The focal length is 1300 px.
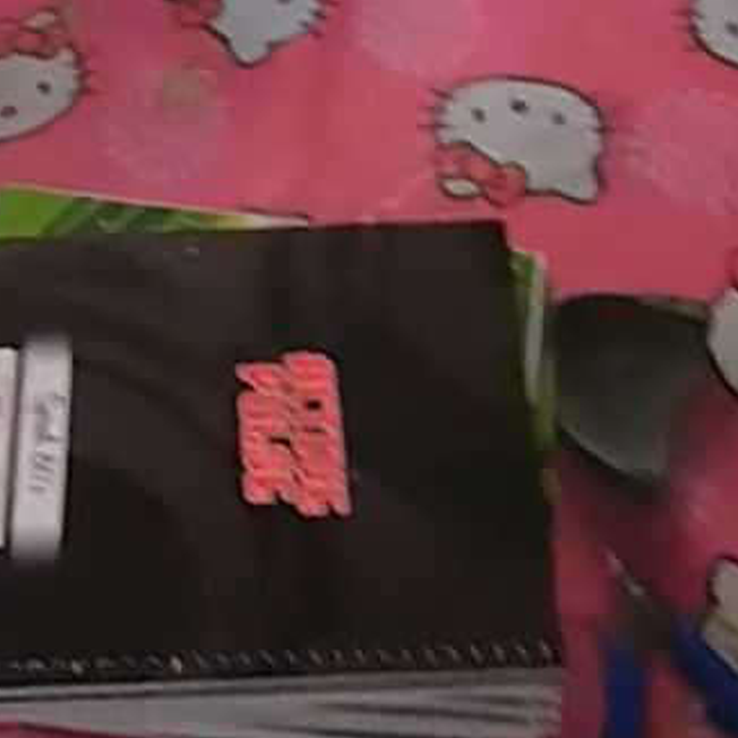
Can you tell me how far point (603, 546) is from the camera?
53.8 centimetres

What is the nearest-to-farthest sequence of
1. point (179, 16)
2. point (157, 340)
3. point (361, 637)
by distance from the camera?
point (361, 637) → point (157, 340) → point (179, 16)

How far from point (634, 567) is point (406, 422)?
17.6cm

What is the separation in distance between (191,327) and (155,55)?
0.268 m

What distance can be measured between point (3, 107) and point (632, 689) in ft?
1.272

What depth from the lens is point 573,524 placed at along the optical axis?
0.539 metres

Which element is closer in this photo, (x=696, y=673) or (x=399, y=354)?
(x=399, y=354)

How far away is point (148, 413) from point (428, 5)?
0.334 meters

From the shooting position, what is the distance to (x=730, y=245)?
1.973 feet

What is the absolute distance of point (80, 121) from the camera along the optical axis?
0.617 m

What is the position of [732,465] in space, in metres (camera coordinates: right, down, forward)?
(0.149, 0.039, 0.551)

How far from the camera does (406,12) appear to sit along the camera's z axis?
25.50 inches

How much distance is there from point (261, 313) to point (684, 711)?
23.7cm

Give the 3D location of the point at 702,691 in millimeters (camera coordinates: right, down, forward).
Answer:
(127, 123, 517)

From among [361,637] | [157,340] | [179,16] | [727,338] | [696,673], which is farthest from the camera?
[179,16]

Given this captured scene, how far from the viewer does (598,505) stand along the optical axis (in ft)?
1.782

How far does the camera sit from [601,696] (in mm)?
519

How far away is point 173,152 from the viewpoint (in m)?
0.606

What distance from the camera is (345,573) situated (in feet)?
1.241

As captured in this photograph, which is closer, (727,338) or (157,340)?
(157,340)

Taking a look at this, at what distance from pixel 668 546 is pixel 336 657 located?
213mm

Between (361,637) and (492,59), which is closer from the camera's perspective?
(361,637)

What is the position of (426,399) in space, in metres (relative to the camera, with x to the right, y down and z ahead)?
(0.018, 0.009, 0.402)
